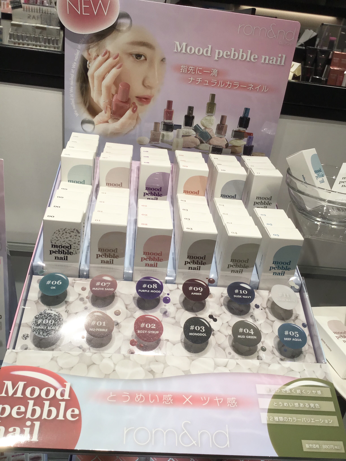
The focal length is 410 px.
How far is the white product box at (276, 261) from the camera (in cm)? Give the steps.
Opposite edges: (284, 227), (269, 290)
Physical span ≈ 6.4 cm
Span in the image = √((284 - 269)² + (290 - 227)²) = 65 px
Distance from the camera = focal length × physical span / span in the image = 410 × 6.4 / 65 = 40.4 cm
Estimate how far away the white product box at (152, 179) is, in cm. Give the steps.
Opposite edges: (154, 154), (154, 199)
Physical span ≈ 5.5 cm
Span in the image = 199 - 154 = 45 px
Distance from the camera = focal length × physical span / span in the image = 410 × 5.5 / 45 = 50.1 cm
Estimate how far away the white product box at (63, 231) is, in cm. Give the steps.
Opposite edges: (63, 208), (63, 262)
Physical span ≈ 5.5 cm
Span in the image = 262 - 208 = 54 px
Distance from the camera = focal length × physical span / span in the image = 410 × 5.5 / 54 = 41.8 cm
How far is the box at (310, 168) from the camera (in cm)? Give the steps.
Opposite edges: (311, 148), (327, 189)
Physical span ≈ 5.2 cm
Span in the image = √((327 - 311)² + (189 - 148)²) = 44 px
Distance from the camera = focal length × physical span / span in the image = 410 × 5.2 / 44 = 48.5 cm
